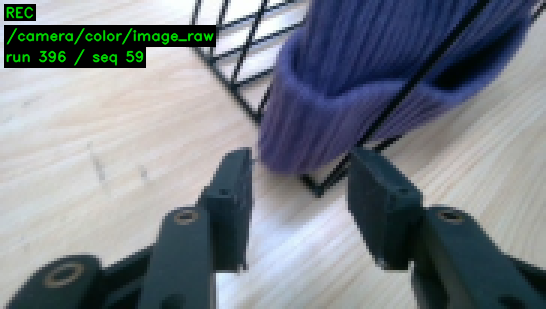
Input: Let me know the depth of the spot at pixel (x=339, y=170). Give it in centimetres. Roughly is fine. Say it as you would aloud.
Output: fifteen centimetres
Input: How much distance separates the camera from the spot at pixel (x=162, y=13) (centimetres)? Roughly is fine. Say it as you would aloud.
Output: twenty-four centimetres
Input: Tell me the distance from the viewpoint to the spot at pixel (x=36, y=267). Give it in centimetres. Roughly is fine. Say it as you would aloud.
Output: fourteen centimetres
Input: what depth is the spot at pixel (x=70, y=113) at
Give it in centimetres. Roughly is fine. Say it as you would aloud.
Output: eighteen centimetres
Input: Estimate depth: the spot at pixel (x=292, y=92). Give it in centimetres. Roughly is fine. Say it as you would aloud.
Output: eleven centimetres
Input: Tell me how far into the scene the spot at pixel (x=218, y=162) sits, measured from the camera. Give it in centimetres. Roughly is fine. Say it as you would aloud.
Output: seventeen centimetres
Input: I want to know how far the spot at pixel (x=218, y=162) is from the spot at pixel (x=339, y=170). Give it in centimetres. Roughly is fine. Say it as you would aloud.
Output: seven centimetres
